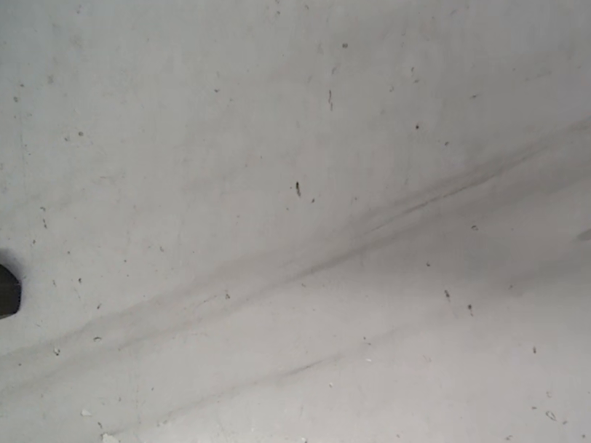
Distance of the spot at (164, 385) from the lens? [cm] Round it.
Close to 20 cm.
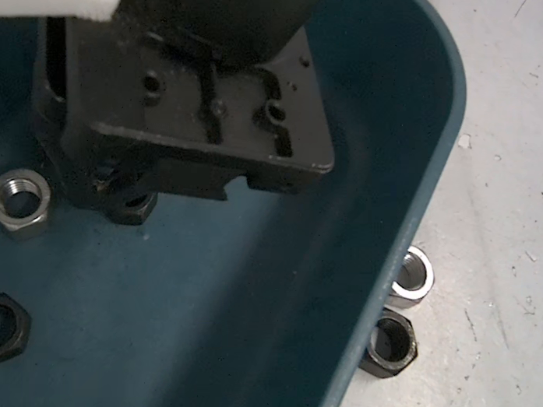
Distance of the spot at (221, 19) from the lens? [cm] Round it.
Close to 12 cm.
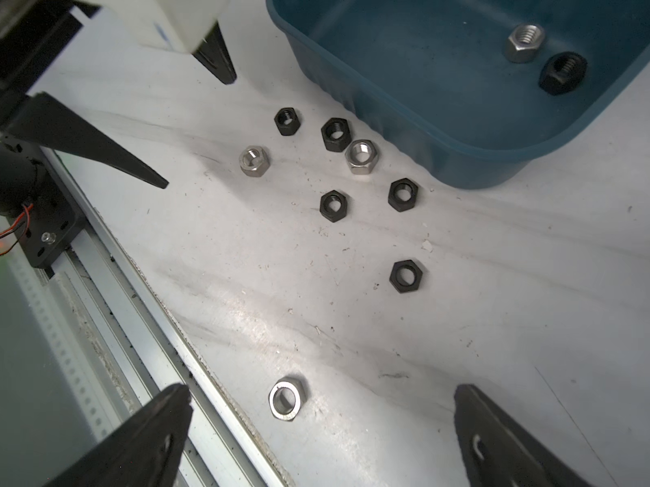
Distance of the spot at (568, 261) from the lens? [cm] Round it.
Close to 18 cm.
